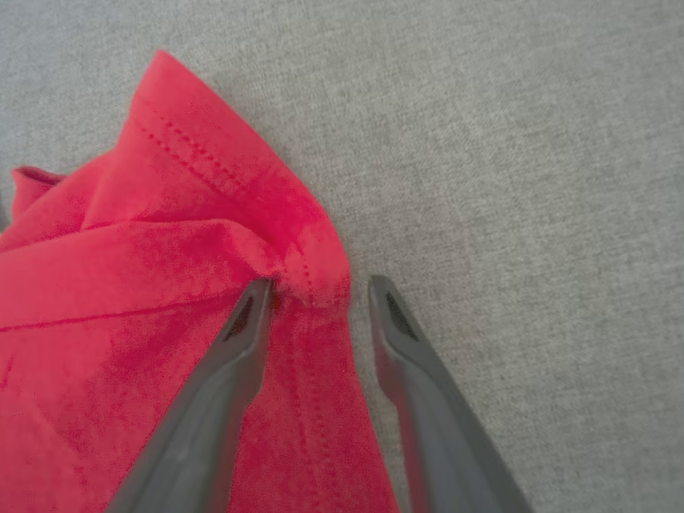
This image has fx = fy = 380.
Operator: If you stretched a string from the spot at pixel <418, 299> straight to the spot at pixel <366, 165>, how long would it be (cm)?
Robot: approximately 4.5 cm
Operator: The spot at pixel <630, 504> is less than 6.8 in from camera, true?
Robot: yes
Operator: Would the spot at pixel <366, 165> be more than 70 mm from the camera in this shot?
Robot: yes
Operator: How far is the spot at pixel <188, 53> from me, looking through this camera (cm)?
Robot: approximately 14.6 cm
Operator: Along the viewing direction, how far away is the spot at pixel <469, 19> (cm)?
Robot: approximately 12.5 cm
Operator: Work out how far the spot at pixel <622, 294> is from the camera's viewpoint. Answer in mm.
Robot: approximately 101 mm
